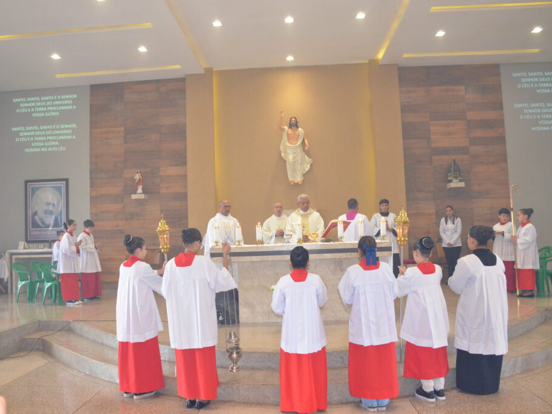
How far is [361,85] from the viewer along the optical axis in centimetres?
1010

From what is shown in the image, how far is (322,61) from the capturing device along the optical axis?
393 inches

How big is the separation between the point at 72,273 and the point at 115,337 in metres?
3.17

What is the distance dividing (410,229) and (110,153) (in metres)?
7.07

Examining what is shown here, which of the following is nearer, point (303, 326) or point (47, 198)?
point (303, 326)

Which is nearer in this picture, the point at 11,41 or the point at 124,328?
the point at 124,328

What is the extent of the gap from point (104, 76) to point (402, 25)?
6517 millimetres

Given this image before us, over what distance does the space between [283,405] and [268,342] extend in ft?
4.02

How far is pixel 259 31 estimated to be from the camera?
8393mm

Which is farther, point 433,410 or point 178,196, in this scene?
point 178,196

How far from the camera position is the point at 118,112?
10401 millimetres

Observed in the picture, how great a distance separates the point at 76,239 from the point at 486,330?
708 centimetres

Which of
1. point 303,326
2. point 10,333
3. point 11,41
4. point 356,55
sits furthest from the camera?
point 356,55

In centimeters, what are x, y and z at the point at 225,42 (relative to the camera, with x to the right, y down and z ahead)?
(-101, -327, 878)

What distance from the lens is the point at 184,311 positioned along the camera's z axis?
3.91 metres

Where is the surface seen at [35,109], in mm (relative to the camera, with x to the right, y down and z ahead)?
(-5873, -2375, 10630)

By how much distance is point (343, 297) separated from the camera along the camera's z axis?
3.79m

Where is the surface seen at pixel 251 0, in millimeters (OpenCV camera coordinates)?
(-409, -3391, 7287)

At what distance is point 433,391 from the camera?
403cm

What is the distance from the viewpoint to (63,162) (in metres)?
10.5

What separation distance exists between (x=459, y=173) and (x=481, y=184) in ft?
2.21

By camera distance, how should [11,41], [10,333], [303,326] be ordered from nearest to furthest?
[303,326], [10,333], [11,41]

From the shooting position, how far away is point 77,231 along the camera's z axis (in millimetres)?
10317
